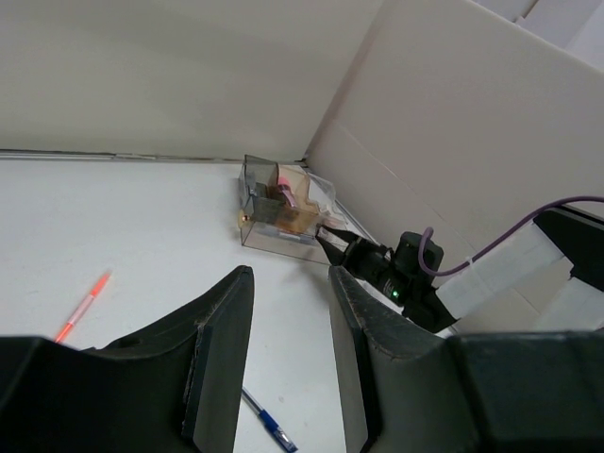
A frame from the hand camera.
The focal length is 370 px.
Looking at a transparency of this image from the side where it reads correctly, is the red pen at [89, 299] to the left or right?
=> Left.
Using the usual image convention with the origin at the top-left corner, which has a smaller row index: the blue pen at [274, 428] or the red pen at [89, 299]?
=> The red pen.
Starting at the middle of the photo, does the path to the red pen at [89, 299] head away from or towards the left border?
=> Towards.
